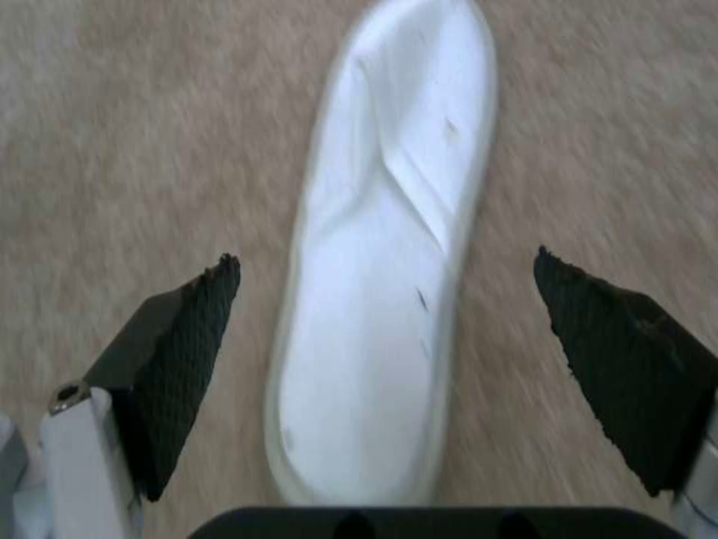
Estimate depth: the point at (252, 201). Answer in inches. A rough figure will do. about 9 inches
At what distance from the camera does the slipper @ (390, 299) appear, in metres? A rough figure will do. about 0.18 metres
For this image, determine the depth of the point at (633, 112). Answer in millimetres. about 237 millimetres
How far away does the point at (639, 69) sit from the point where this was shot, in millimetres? about 250 millimetres
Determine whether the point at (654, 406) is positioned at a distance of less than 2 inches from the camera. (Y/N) N
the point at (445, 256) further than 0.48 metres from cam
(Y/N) N
